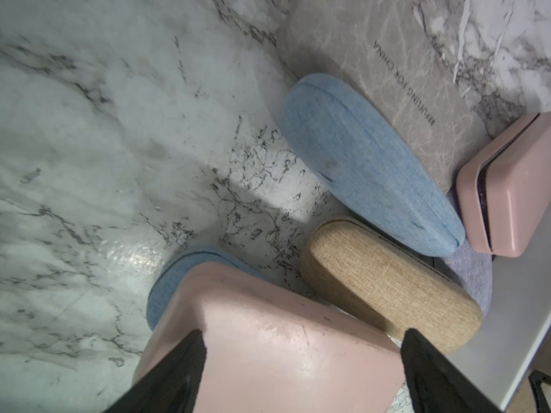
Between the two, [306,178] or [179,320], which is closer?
[179,320]

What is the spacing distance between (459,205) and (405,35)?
123 mm

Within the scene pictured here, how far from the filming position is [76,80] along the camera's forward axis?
0.13 m

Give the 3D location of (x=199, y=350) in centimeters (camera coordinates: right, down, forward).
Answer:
(-2.9, 5.3, 9.3)

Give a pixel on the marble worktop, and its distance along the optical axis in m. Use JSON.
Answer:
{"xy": [68, 143], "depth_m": 0.137}

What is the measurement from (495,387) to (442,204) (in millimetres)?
170

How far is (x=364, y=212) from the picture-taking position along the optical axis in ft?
0.51

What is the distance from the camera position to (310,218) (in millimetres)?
182

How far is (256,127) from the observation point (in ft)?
0.52

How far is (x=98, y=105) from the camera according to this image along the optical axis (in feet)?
0.45

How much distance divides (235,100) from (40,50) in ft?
0.31

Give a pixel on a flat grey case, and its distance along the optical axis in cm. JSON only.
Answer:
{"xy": [390, 71], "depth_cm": 13.6}

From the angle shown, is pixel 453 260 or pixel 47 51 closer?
pixel 47 51

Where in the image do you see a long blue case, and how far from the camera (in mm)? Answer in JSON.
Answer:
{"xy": [365, 161], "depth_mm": 120}

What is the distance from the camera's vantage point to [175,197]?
15.5cm

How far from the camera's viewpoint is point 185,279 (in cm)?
11.3

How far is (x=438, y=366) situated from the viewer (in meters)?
0.07

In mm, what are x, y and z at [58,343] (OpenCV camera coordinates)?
(-134, 80, 157)

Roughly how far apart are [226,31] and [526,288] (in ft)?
1.04

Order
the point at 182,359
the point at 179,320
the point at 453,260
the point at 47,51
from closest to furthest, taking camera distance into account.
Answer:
the point at 182,359 < the point at 179,320 < the point at 47,51 < the point at 453,260

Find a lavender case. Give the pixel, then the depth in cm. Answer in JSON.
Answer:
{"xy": [472, 275], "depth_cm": 18.7}
